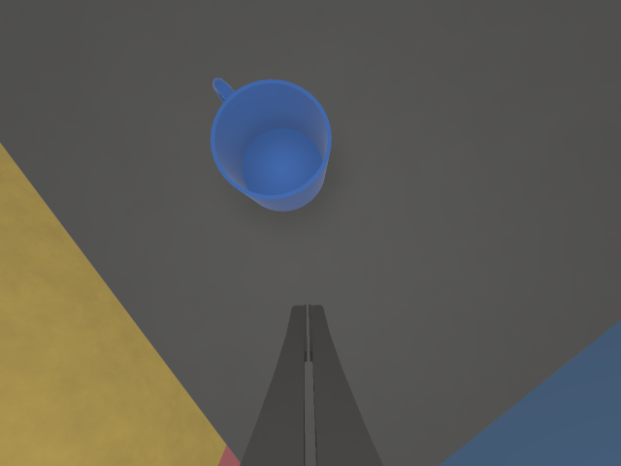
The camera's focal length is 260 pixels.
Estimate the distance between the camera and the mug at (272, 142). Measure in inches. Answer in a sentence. The mug at (272, 142) sits about 10.8 inches away.
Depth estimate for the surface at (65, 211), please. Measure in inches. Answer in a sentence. It's roughly 10.9 inches from the lens.
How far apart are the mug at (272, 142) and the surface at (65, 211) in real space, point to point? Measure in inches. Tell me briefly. About 9.2 inches.
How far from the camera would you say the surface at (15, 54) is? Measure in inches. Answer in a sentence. That's 11.1 inches.
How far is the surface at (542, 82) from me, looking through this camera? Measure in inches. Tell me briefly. Approximately 10.9 inches.
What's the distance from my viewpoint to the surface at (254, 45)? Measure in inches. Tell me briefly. Somewhere near 11.0 inches.
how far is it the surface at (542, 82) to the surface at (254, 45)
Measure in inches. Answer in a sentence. The distance is about 12.3 inches.
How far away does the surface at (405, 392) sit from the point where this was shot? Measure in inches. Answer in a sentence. I'd say 10.6 inches.
